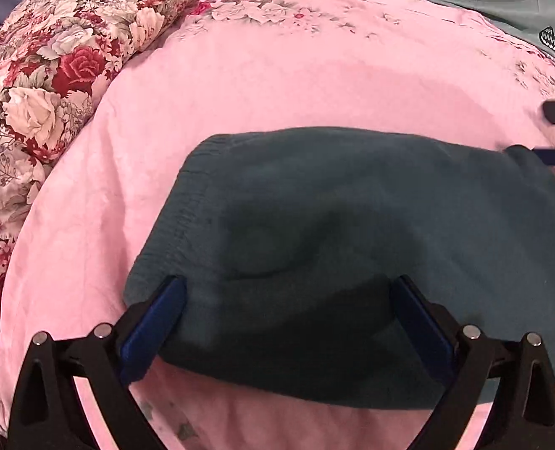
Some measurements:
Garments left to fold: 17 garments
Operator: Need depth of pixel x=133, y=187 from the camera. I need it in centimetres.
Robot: 16.1 centimeters
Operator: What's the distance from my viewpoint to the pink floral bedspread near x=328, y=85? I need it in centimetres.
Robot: 20.1 centimeters
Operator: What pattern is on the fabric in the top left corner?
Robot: red and cream flowers
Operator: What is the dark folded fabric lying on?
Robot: a pink sheet or bedspread
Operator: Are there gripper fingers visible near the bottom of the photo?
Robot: Yes, black gripper fingers with blue pads are visible.
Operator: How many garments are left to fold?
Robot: 17 garments
